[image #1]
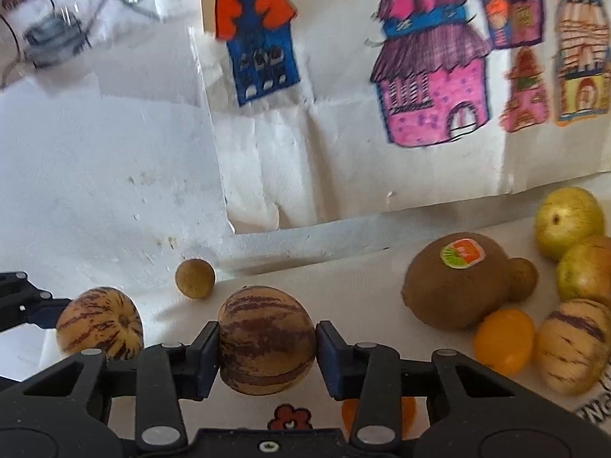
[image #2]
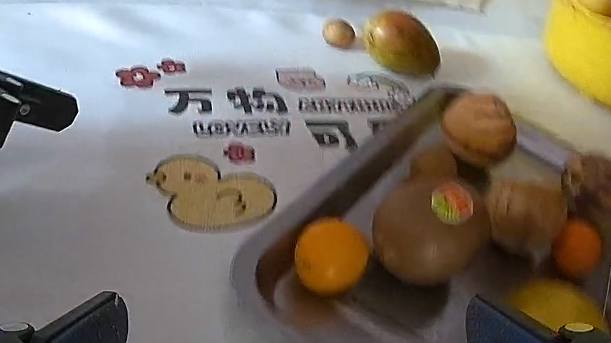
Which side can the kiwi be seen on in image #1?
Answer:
right
